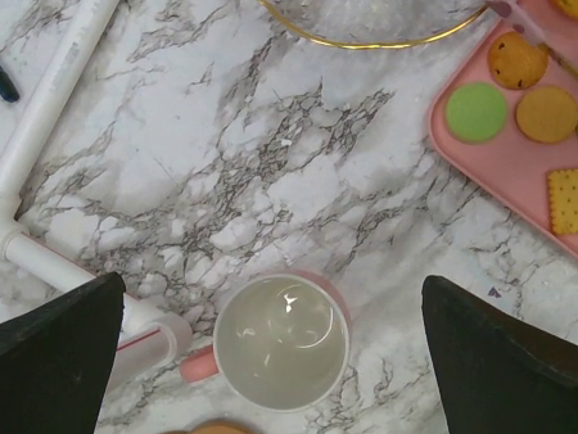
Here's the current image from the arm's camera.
If image x increased to the left instead, would the x of the green macaron at x=477, y=104 minus the x of the pink mug at x=280, y=351 be negative or positive?

Negative

If the pink mug at x=280, y=351 is struck on the side facing away from the green macaron at x=477, y=104, which way does it get knocked from the camera's view, right or left?

Right

